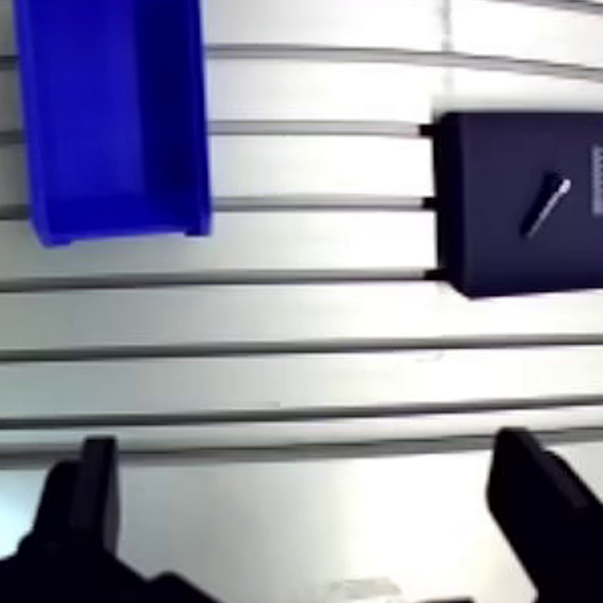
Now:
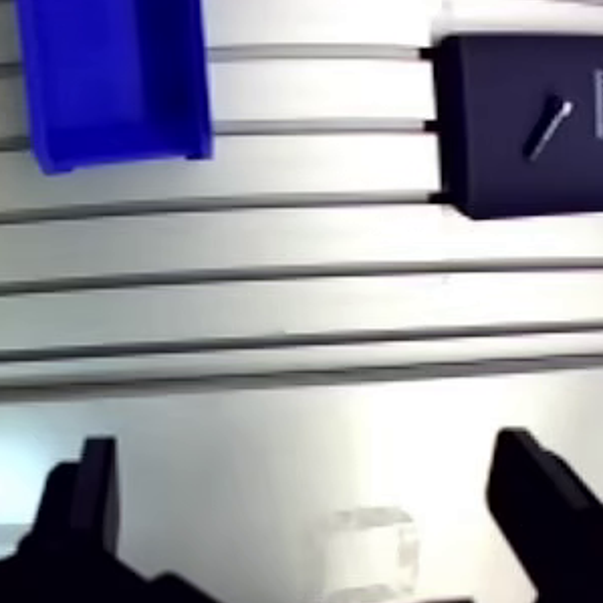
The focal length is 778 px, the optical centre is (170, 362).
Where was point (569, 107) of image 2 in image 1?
[567, 185]
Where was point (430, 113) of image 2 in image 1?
[429, 191]
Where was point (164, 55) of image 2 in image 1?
[166, 129]
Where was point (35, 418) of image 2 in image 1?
[30, 484]
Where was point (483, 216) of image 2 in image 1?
[478, 293]
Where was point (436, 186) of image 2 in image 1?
[432, 263]
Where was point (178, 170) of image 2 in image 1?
[177, 245]
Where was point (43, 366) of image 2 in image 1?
[38, 434]
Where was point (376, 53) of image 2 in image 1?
[376, 130]
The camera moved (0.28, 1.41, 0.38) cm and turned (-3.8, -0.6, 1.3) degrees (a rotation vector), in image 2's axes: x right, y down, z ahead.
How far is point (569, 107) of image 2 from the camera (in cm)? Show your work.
Match in image 1: (567, 185)
Lens distortion: too large to triangulate
Depth ≈ 46.1 cm
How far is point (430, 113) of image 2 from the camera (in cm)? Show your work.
Match in image 1: (429, 191)
Lens distortion: too large to triangulate
Depth ≈ 48.3 cm
